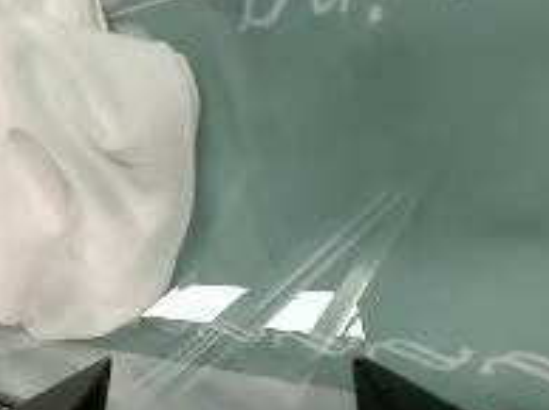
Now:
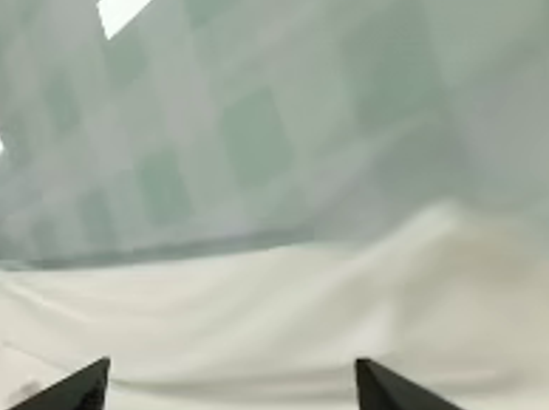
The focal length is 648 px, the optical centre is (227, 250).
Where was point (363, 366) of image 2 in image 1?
on the gripper
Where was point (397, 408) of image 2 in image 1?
on the gripper
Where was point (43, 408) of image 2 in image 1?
on the gripper
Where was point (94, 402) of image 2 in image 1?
on the gripper
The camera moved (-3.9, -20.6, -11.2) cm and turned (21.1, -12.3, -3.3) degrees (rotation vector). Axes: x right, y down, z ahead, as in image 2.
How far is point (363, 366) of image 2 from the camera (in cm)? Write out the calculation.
Same point in image 1: it moves with the camera, so can't triangulate
Estimated depth ≈ 19.3 cm
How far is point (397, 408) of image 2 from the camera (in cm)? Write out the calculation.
Same point in image 1: it moves with the camera, so can't triangulate
Estimated depth ≈ 16.1 cm
